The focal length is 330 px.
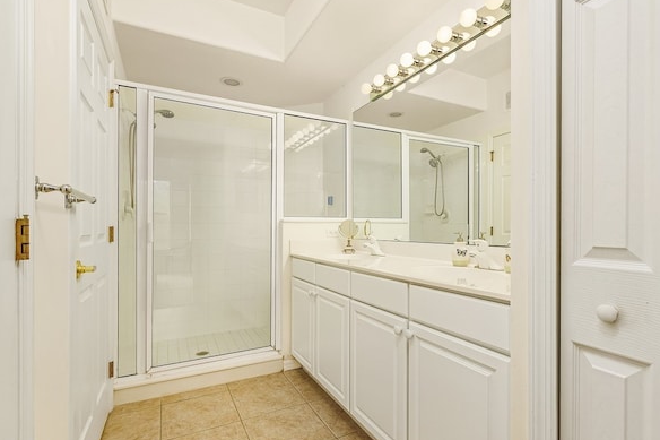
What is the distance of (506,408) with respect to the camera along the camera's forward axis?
0.88 meters

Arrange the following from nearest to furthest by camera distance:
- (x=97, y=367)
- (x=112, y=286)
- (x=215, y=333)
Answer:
(x=97, y=367)
(x=112, y=286)
(x=215, y=333)

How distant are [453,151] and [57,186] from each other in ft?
5.87

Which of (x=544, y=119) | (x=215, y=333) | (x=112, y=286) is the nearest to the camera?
(x=544, y=119)

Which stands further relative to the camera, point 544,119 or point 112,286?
point 112,286

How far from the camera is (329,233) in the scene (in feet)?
8.65

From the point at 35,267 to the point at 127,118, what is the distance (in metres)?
1.40

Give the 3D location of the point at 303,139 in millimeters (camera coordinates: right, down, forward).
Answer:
(-216, -662, 2738)

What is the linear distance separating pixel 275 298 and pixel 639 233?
2.21 meters

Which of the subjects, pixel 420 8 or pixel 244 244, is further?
pixel 244 244

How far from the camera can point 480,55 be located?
5.51 ft

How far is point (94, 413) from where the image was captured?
149 cm

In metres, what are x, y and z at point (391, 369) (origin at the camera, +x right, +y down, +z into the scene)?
(0.25, 0.61, 1.32)

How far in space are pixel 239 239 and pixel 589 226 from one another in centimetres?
221

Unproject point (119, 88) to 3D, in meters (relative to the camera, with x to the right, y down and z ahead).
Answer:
(-1.30, -0.81, 2.08)

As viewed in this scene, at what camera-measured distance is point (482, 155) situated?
5.56ft

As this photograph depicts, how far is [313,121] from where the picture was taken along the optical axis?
9.07ft

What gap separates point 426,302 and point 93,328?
4.73ft

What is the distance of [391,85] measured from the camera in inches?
91.6

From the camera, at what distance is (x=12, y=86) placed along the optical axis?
76cm

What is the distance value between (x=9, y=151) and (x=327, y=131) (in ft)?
7.48

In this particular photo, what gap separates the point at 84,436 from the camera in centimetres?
130

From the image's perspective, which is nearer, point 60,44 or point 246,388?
point 60,44
